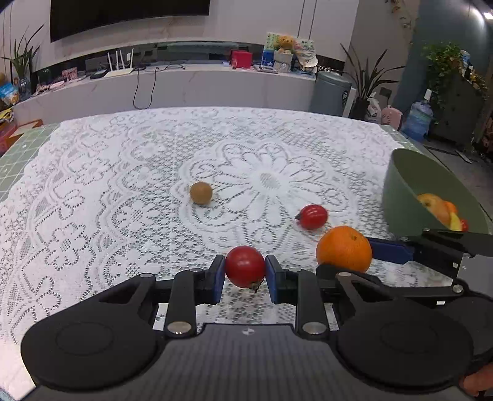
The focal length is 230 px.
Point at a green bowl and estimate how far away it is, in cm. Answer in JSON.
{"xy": [413, 174], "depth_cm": 31.8}
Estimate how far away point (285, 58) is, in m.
1.449
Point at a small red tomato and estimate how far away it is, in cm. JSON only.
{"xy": [312, 217], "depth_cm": 24.8}
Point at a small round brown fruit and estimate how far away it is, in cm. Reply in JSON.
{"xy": [201, 191], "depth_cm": 26.2}
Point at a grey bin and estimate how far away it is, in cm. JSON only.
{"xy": [331, 92], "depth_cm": 133.4}
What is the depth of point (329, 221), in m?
0.278
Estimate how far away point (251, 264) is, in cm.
14.1
